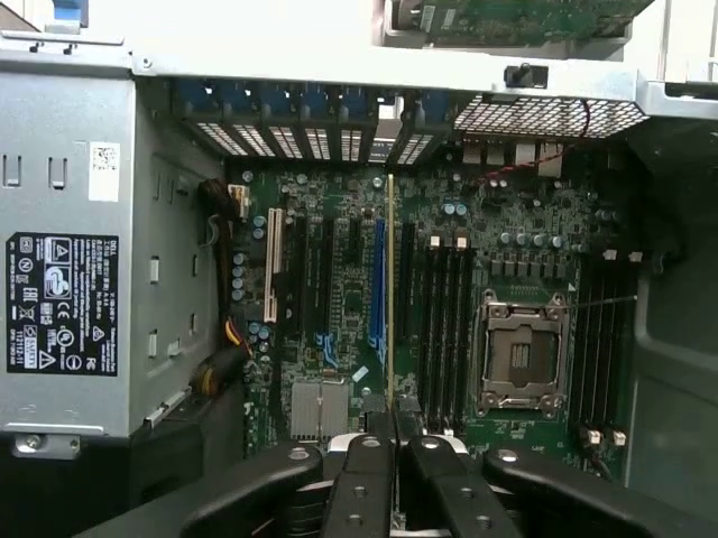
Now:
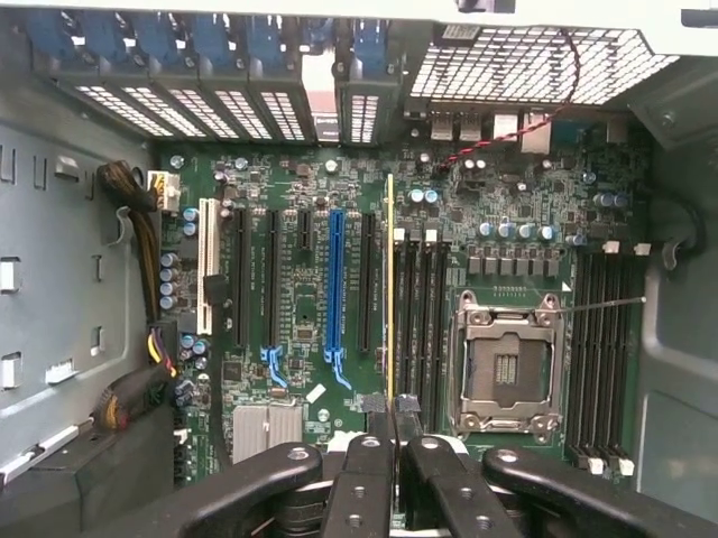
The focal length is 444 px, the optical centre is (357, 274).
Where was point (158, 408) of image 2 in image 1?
[235, 382]
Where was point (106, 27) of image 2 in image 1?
[236, 85]
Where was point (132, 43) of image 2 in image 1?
[249, 93]
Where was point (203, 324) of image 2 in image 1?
[269, 313]
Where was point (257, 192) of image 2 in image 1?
[315, 203]
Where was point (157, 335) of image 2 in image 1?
[234, 321]
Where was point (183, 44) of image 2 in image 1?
[288, 94]
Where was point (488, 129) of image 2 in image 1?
[510, 154]
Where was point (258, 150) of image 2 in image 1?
[316, 168]
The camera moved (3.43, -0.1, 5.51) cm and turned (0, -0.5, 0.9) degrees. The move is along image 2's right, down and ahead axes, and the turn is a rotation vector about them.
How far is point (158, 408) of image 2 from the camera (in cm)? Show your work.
In image 1: (235, 382)
Lens distortion: small
Corrected for the turn = (235, 382) rotated by (0, 0.5, -0.9) degrees = (241, 384)
Disparity in x = 241 - 158 = 83 px
Pixels from centre = 241 - 357 = -116 px
Depth = (focal length * move right - pixels from centre * move ahead) / disparity = (444 * 3.43 - (-116) * 5.51) / 83 = (1522.92 - (-639.16)) / 83 = 2162.08 / 83 = 26.0 cm
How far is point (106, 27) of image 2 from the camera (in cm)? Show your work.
In image 1: (236, 85)
Lens distortion: small
Corrected for the turn = (236, 85) rotated by (0, 0.5, -0.9) degrees = (237, 87)
Disparity in x = 237 - 106 = 131 px
Pixels from centre = 237 - 357 = -120 px
Depth = (focal length * move right - pixels from centre * move ahead) / disparity = (444 * 3.43 - (-120) * 5.51) / 131 = (1522.92 - (-661.2)) / 131 = 2184.12 / 131 = 16.7 cm
